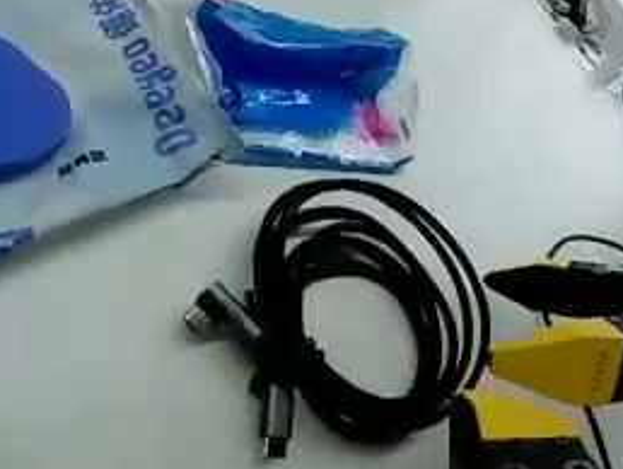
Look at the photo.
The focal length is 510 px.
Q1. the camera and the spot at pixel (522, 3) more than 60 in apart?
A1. no

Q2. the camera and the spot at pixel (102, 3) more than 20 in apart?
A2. no

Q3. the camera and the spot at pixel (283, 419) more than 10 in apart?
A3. no

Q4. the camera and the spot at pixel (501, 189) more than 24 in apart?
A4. no

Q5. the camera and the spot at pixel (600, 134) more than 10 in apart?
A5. yes

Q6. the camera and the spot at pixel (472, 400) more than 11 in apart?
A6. no

